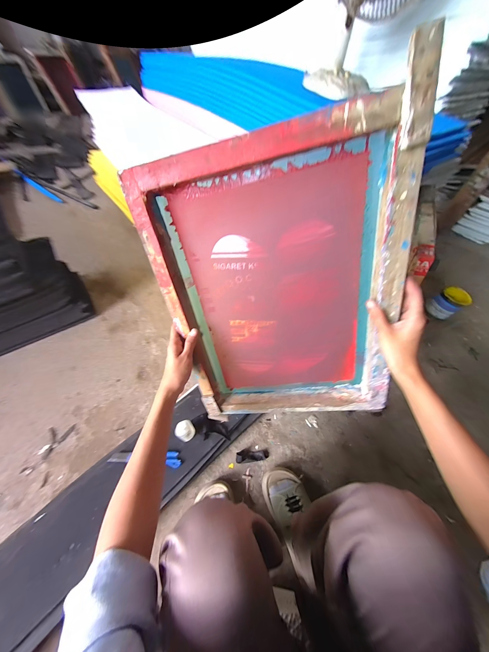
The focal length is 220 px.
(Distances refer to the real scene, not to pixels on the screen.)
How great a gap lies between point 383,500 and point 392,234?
1.051 ft

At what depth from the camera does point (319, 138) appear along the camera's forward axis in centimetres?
24.0

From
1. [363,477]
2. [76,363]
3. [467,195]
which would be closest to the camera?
[363,477]

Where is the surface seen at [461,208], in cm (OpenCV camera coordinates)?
(130.3, -70.4, 133.7)

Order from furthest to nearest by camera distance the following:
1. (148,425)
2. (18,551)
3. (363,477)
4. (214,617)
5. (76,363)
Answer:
(76,363) → (363,477) → (18,551) → (214,617) → (148,425)

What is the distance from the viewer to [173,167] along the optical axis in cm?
27.4

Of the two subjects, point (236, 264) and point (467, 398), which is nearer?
point (236, 264)

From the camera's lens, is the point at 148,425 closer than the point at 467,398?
Yes

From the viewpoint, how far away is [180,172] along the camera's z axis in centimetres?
27.5

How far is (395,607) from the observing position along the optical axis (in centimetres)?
22.1

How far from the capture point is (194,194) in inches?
12.44

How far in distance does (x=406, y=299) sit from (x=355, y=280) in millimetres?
73

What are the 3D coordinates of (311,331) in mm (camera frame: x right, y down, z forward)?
(124, 10, 411)

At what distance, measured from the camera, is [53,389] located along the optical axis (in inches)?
27.79

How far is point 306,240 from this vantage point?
1.088 feet

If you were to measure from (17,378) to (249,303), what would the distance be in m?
0.832

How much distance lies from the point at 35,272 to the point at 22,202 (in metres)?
1.123

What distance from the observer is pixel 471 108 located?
0.635m

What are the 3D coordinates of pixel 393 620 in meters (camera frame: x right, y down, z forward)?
(0.147, 0.291, 0.221)

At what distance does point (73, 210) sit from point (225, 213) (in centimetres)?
153.3

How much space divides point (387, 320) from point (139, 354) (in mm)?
762

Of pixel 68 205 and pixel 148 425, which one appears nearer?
pixel 148 425

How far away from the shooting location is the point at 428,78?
0.656ft
